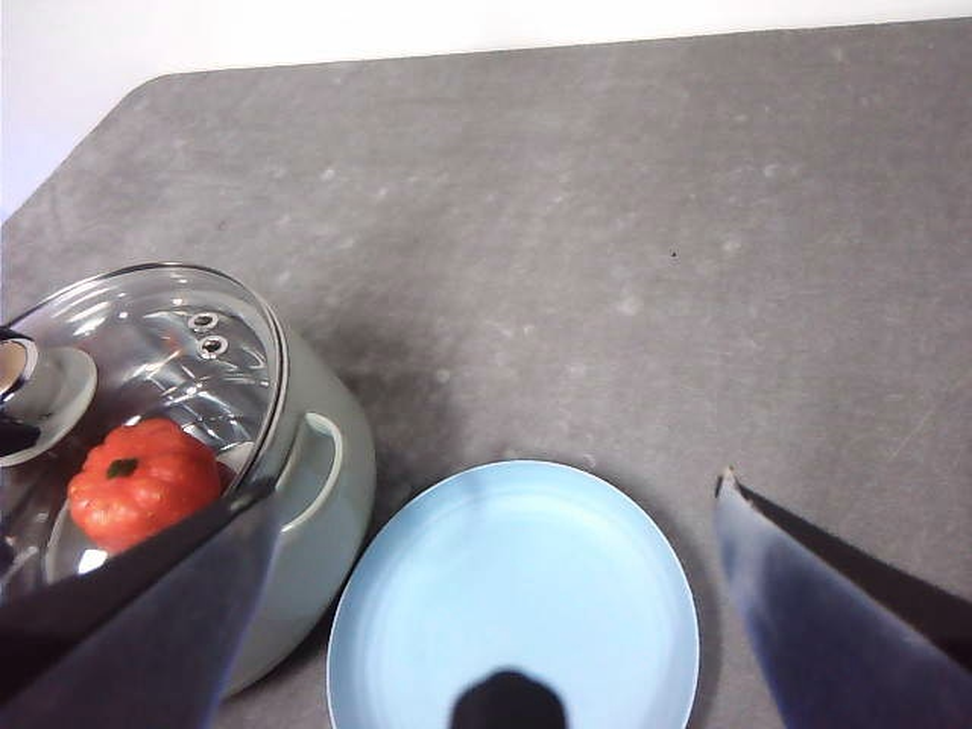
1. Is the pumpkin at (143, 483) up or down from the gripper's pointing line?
down
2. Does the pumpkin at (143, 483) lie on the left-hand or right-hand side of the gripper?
left
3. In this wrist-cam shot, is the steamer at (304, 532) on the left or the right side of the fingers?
left
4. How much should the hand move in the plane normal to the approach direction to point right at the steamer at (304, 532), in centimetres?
left by 9.0, down by 11.8
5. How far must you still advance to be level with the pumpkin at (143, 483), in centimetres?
21.1
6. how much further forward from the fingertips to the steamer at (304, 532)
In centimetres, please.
15.6
